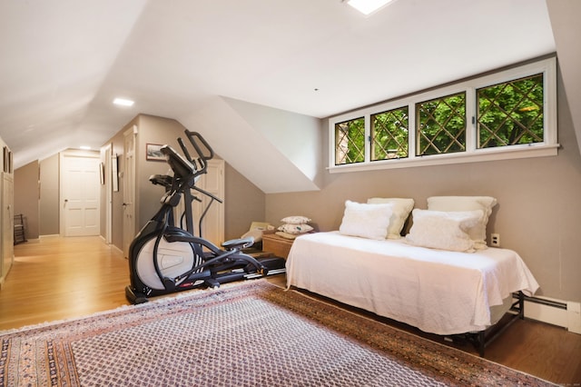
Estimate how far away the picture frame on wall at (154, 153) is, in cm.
452.0
